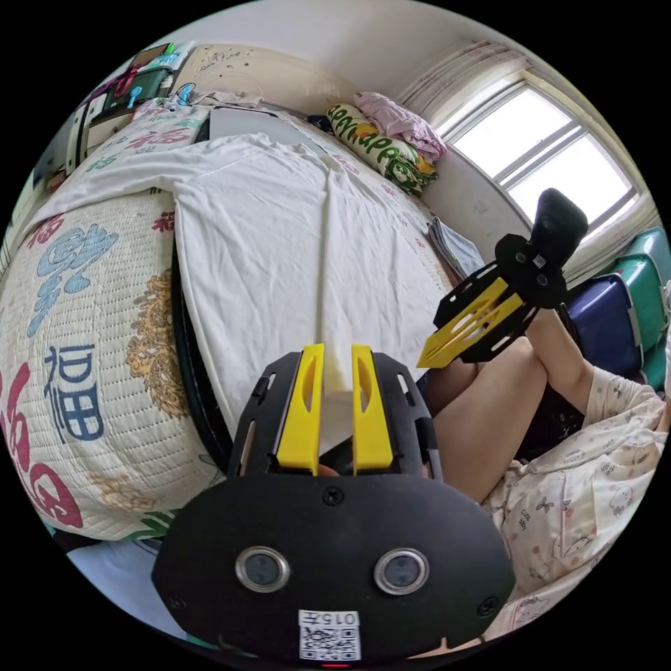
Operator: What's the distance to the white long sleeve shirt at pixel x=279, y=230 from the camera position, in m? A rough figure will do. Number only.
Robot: 0.28
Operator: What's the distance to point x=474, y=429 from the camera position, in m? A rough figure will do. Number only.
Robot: 0.30
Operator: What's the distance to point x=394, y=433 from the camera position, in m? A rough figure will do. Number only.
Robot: 0.07
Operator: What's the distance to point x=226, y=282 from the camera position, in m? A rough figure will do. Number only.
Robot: 0.20
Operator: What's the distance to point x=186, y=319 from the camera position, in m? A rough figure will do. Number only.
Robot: 0.17
